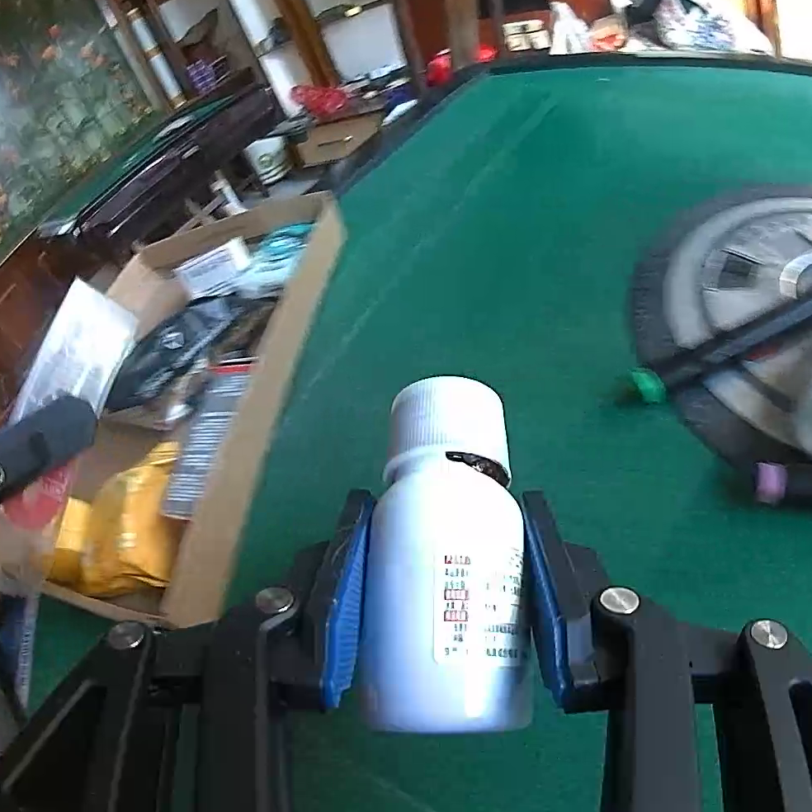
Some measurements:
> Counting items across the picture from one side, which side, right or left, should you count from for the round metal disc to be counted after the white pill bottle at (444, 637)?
left
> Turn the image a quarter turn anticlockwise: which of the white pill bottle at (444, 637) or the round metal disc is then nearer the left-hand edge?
the round metal disc
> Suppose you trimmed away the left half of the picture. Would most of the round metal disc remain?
yes
